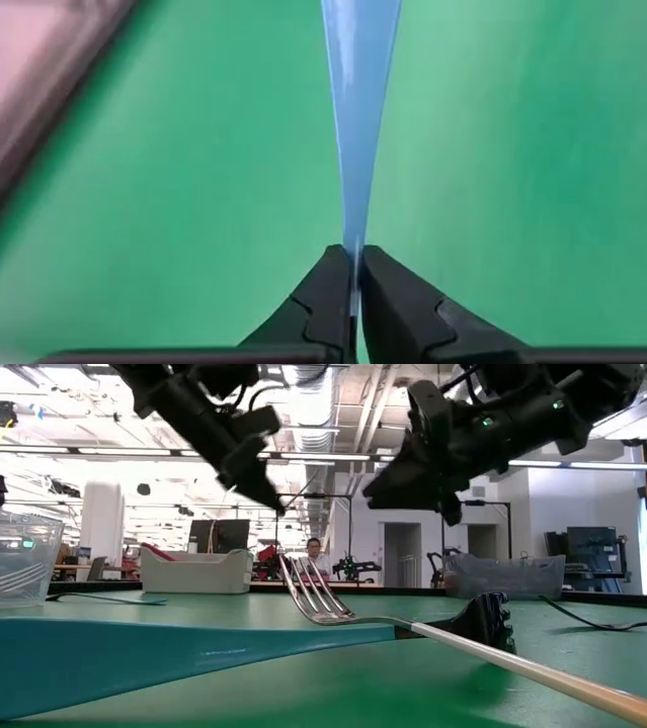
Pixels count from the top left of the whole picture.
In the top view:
Operator: what is distance of the point at [232, 162] to the camera
Report lengths in millimeters. Roughly is fine. Number only.
Robot: 261
Operator: What is the true 3D distance from the point at [587, 147] to the point at [232, 162], in millimeters? Roughly is fine. Number only.
Robot: 204
Operator: Give me the range from the camera to the point at [19, 357]. Report lengths in millimeters. Roughly is fine. Number only.
Robot: 229
Operator: Estimate the distance between the camera and the point at [124, 202]. Report lengths in millimeters. Roughly is fine. Number only.
Robot: 262
Operator: What's the depth of the point at [40, 244] in this frame, in millimeters? Roughly is fine. Number only.
Robot: 259
